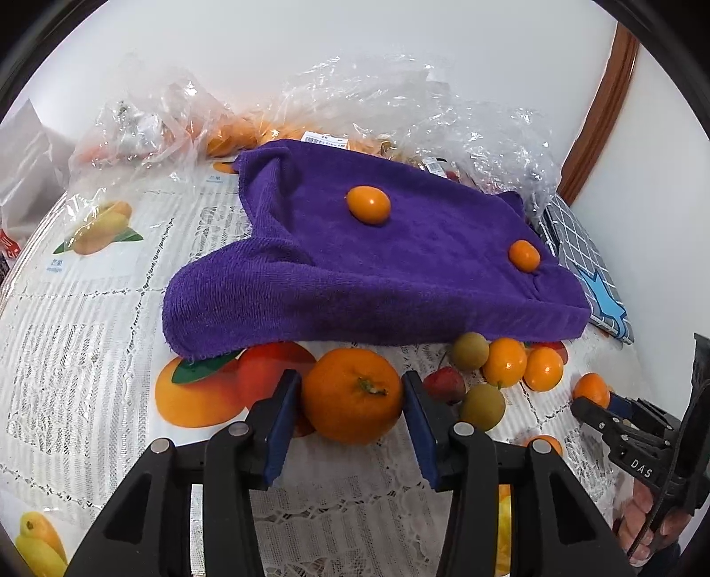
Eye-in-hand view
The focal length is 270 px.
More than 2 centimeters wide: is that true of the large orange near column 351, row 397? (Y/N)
Y
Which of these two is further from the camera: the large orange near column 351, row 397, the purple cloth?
the purple cloth
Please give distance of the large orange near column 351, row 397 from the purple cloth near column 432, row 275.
14.3 centimeters
